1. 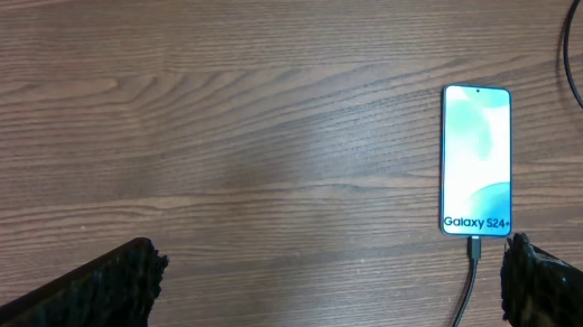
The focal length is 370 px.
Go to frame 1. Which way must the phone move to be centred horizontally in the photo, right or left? Left
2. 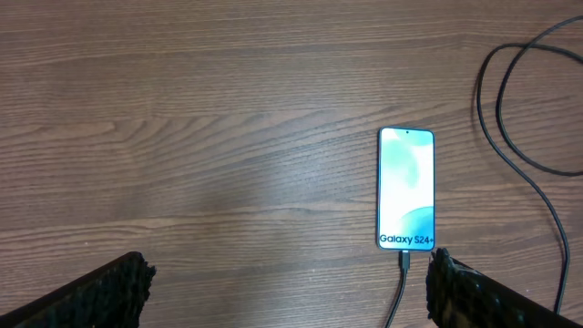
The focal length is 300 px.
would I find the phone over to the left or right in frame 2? Right
